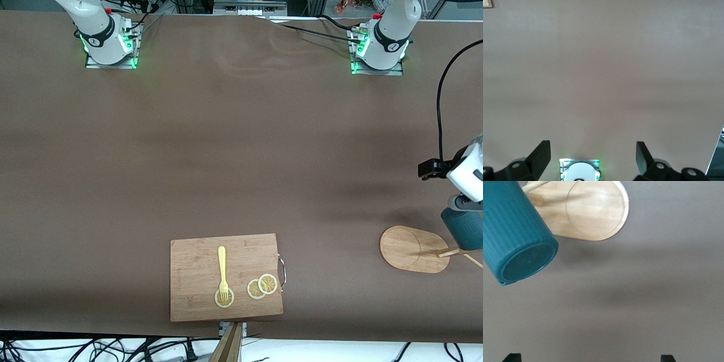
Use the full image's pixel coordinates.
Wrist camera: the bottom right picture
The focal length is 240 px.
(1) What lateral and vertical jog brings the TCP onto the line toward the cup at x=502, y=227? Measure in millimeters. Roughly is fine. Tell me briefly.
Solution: 91 millimetres left and 97 millimetres up, then it's aligned.
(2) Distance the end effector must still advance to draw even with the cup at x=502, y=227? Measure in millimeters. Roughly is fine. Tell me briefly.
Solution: Something like 73 millimetres.
